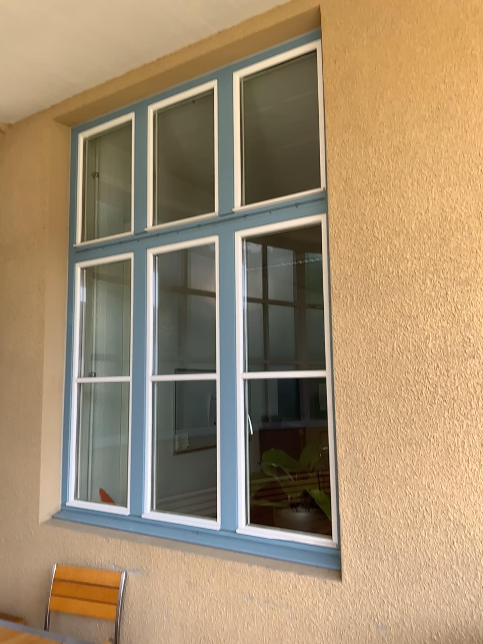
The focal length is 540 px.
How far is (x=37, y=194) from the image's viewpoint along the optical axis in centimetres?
355

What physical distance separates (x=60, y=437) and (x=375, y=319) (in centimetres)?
214

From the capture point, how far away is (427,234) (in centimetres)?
210

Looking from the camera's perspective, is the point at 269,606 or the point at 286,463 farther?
the point at 286,463

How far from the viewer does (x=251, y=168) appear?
438 cm

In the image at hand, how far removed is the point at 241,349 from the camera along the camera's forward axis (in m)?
2.75

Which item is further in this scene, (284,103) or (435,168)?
(284,103)

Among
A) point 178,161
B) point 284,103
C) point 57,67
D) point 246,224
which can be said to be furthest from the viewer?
point 178,161

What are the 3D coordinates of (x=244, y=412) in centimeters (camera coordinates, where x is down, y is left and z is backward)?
(50, -2, -273)

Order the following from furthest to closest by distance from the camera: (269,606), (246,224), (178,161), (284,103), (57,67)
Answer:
(178,161)
(284,103)
(57,67)
(246,224)
(269,606)

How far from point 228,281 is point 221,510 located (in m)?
1.15

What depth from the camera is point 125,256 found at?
324 centimetres

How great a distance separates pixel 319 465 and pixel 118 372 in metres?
1.82

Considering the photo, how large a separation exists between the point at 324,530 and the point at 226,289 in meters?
1.25

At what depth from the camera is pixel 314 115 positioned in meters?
3.51

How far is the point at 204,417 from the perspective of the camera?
4457 millimetres

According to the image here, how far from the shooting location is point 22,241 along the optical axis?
3555mm

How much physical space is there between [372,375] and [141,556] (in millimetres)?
1541

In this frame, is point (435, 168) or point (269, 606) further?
point (269, 606)

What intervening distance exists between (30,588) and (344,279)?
8.41 ft

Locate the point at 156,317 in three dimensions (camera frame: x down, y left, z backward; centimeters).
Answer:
(2, 71, -450)

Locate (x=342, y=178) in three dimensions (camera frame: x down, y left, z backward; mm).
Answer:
(-592, -441, -2332)

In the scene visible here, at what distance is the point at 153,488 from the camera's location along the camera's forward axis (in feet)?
10.1
